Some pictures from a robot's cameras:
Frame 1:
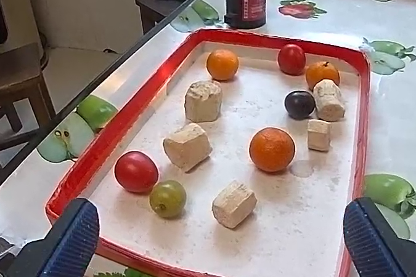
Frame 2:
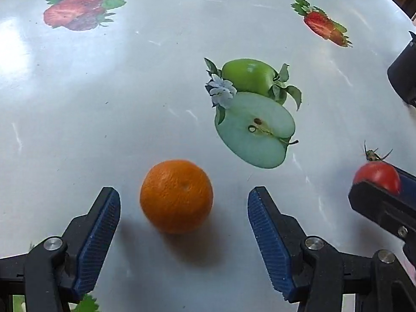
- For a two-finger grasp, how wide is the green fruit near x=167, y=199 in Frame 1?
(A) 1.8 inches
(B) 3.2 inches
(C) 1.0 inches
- (C)
